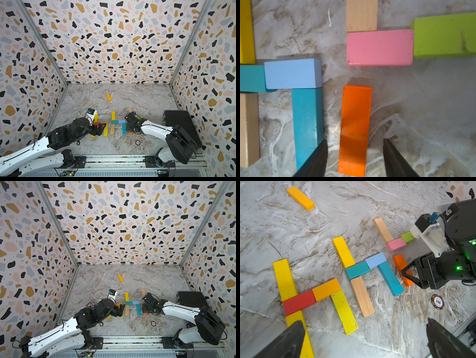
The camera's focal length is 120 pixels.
Which way is the wood bar at pixel <383, 230> from the gripper, left or right?
1: right
2: left
=> 1
How far forward until the jaws are level with the wood bar at pixel <383, 230>?
1: 33.4 centimetres
2: 15.6 centimetres
3: 7.3 centimetres
=> 1
